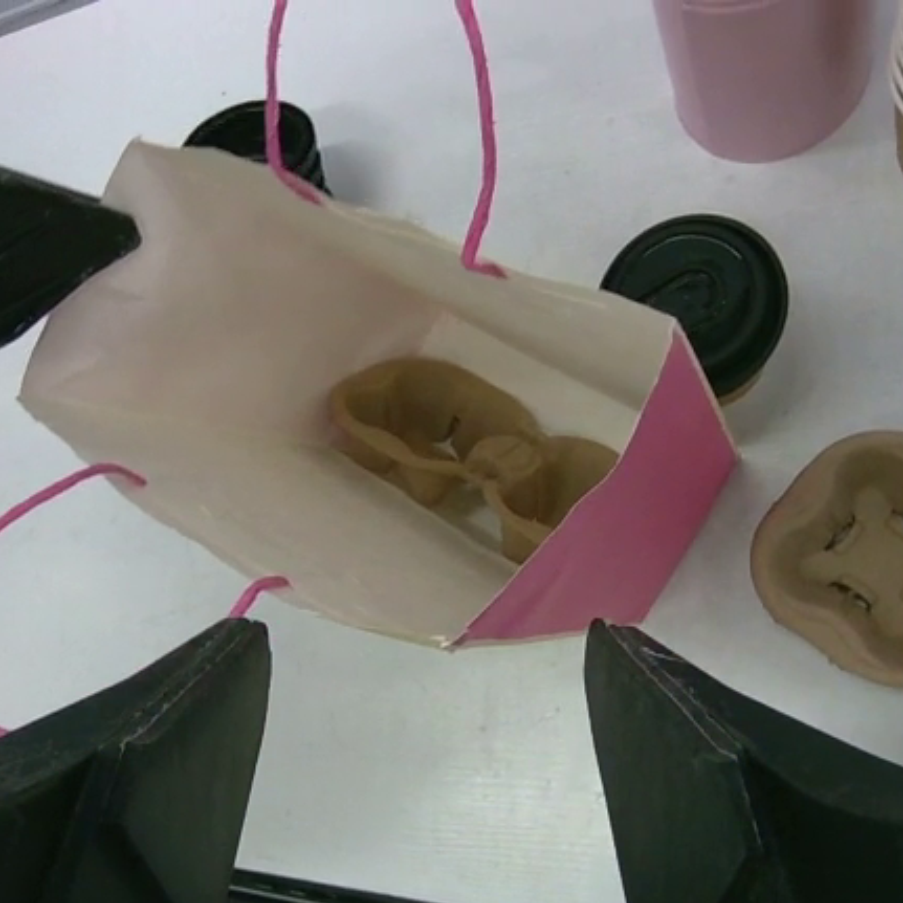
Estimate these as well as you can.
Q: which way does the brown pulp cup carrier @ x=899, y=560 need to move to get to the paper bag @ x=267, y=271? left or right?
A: Left
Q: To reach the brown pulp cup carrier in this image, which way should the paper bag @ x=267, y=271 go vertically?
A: Down
